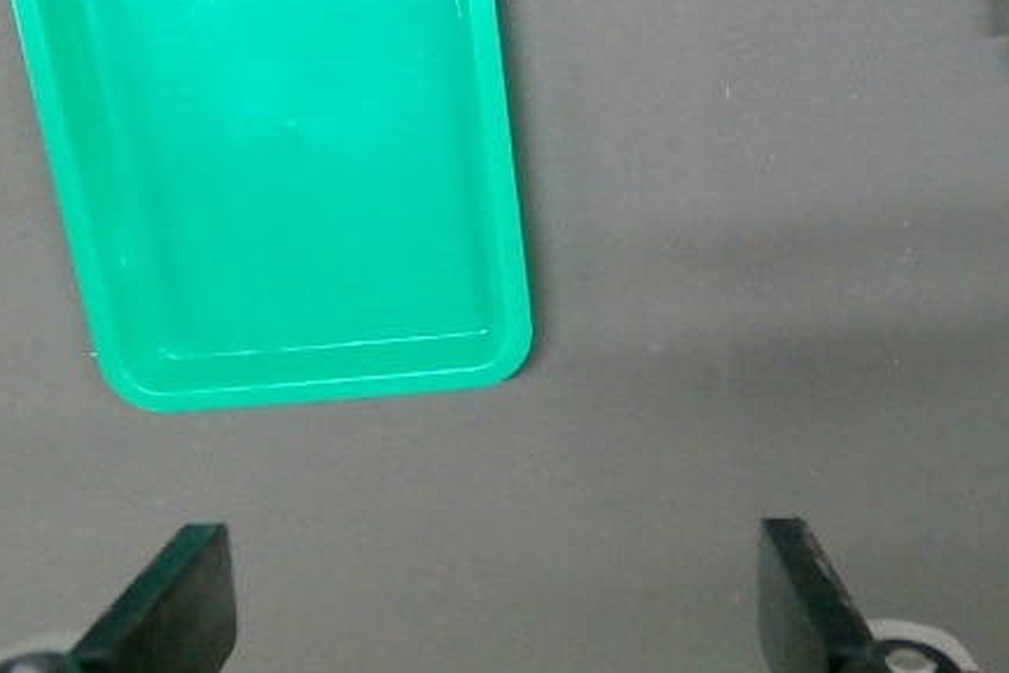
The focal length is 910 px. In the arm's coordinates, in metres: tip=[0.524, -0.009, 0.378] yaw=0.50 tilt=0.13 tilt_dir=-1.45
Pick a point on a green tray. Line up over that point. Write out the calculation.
Green tray: pixel (255, 8)
Where the gripper would land: (570, 207)
Error right in the picture ≈ -0.178 m
Error up in the picture ≈ 0.119 m
Picture right, in the arm's axes = (cos(yaw), sin(yaw)) = (cos(0.50), sin(0.50)) = (0.878, 0.479)
Picture up, in the arm's axes = (-sin(yaw), cos(yaw)) = (-0.479, 0.878)
Move = error right · picture right + error up · picture up = -0.178 · (0.878, 0.479) + 0.119 · (-0.479, 0.878) = (-0.213, 0.019) m
Goal = tip + move = (0.524, -0.009) + (-0.213, 0.019) = (0.311, 0.010) m
Length of the move = √((-0.213)² + 0.019²) = 0.214 m
Lined up before the move (within 0.02 m)? 0.214 ≥ 0.02, so no
